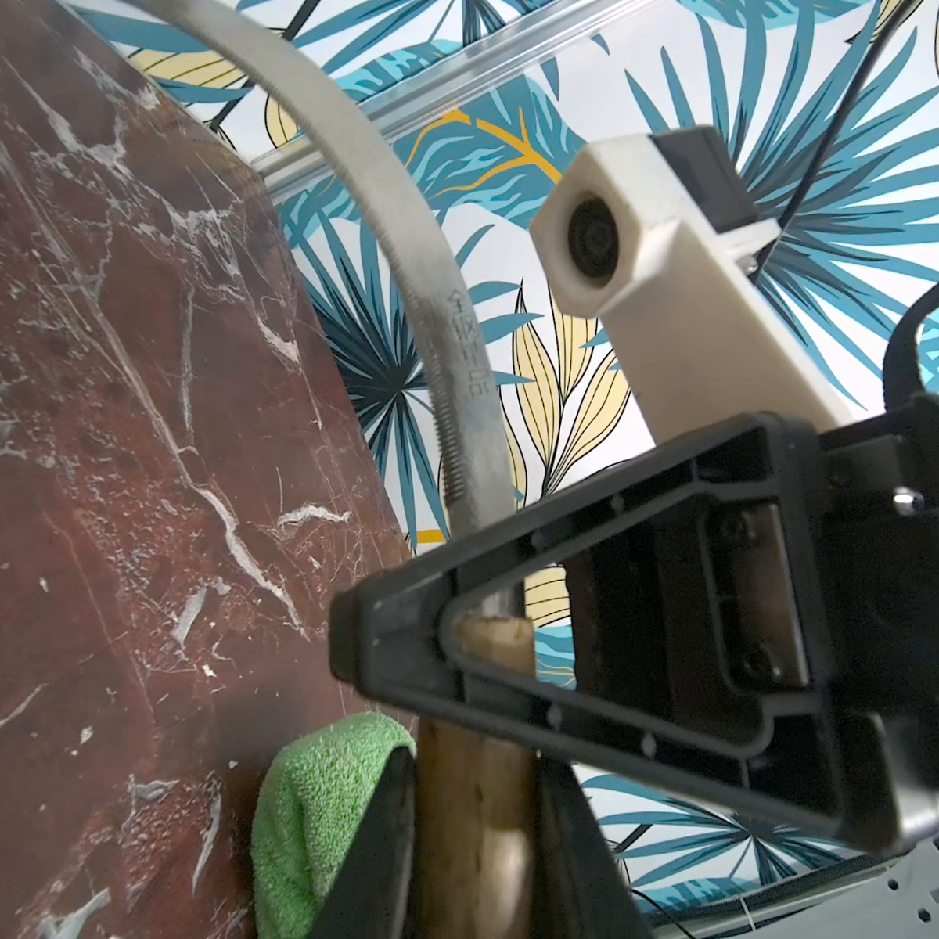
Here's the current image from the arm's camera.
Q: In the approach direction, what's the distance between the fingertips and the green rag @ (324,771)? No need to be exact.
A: About 8 cm
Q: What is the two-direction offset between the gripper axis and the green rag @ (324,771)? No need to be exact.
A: Left: 6 cm, then down: 12 cm
